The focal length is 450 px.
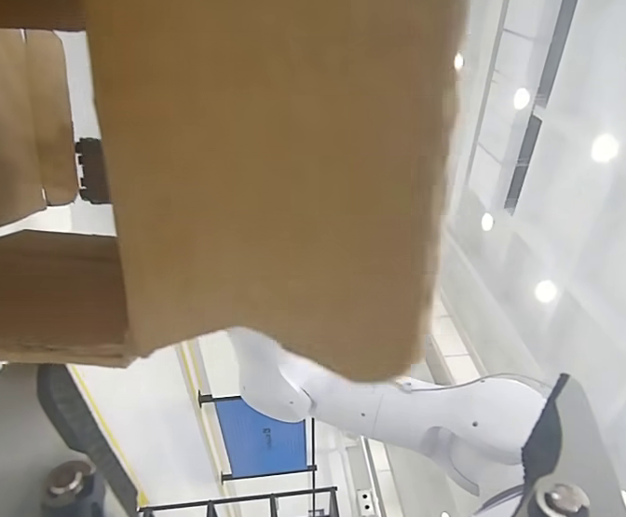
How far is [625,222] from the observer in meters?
4.219

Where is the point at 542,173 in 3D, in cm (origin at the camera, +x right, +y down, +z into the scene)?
(253.1, -93.3, 509.0)

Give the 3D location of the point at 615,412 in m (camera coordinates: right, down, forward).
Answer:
(3.065, 1.500, 4.139)

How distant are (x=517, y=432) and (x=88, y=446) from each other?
0.485m

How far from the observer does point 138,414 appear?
8.051ft

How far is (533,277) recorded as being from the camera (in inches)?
204.51

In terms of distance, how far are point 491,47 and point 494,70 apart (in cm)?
26.0

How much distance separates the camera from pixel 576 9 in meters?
4.758

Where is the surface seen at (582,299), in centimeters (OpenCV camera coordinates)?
(278.0, 39.5, 448.7)

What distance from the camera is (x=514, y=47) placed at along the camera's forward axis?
5.460m

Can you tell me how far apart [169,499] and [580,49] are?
544.6 cm

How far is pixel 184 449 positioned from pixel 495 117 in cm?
518.3

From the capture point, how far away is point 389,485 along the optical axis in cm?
482.3

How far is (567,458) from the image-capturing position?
0.278 feet

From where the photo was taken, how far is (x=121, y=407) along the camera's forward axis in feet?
7.366

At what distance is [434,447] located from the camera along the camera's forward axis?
516 millimetres
